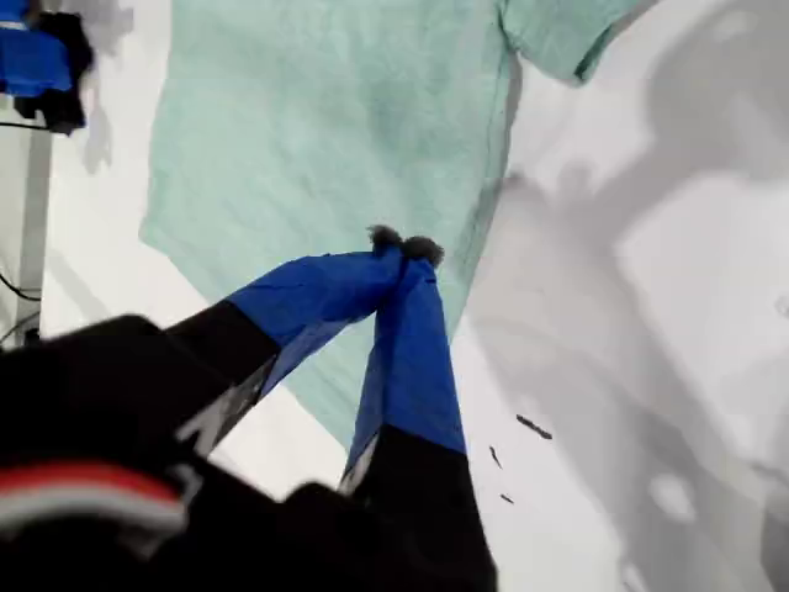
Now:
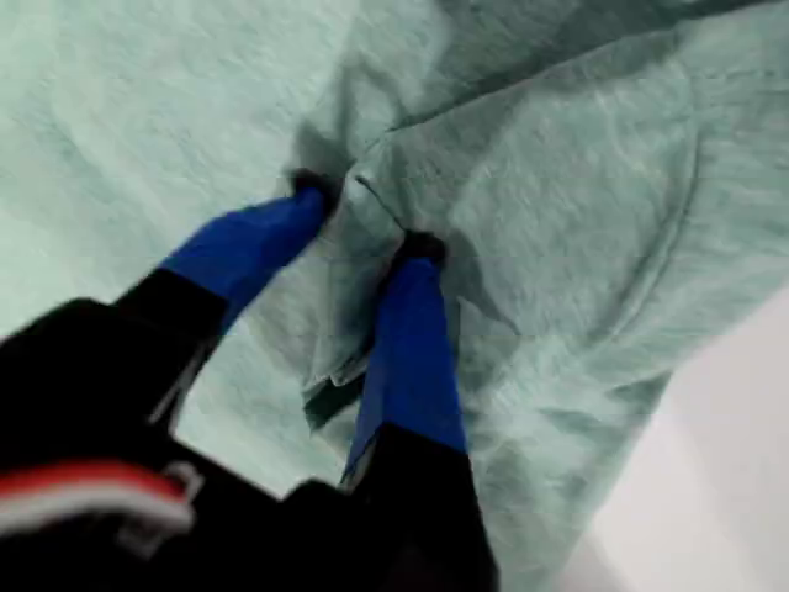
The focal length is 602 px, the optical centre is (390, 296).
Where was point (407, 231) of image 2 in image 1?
out of view
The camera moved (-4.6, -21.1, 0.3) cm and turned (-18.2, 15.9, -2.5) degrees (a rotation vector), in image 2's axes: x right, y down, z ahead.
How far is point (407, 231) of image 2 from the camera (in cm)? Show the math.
Match in image 1: out of view, so can't triangulate
Depth by eye ≈ 14.4 cm
